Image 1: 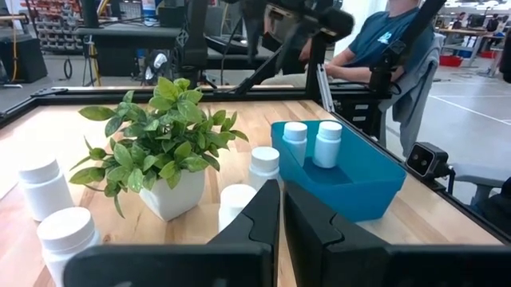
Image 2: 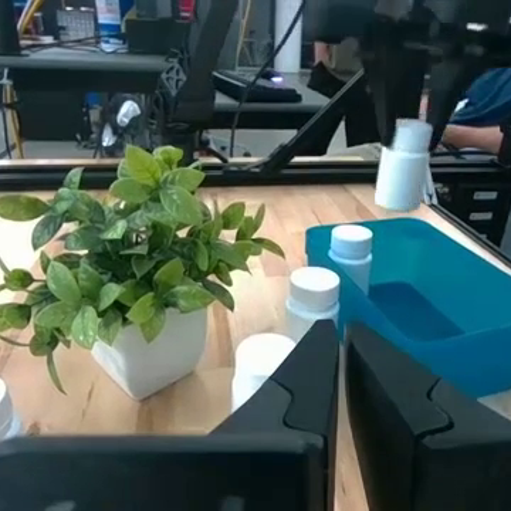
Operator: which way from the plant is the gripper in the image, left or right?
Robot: right
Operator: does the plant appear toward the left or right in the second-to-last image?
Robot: left
